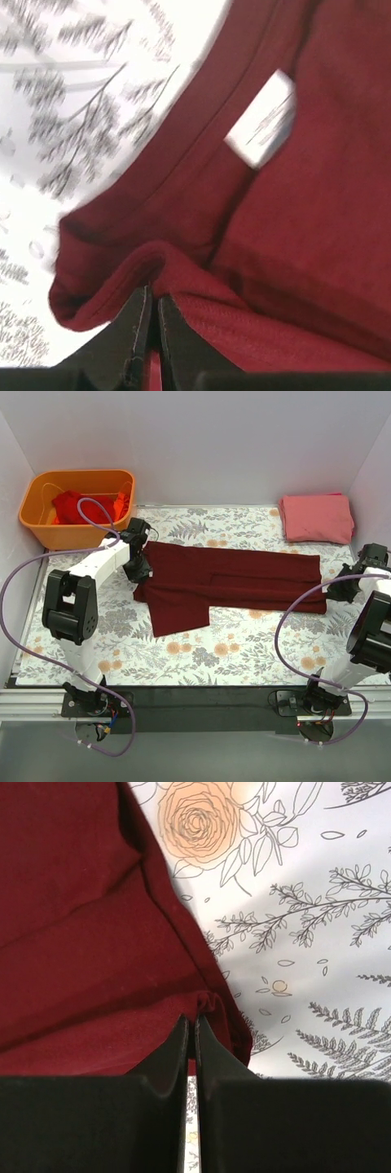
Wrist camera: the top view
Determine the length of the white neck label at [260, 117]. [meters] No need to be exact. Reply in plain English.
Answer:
Maybe 0.03 m.
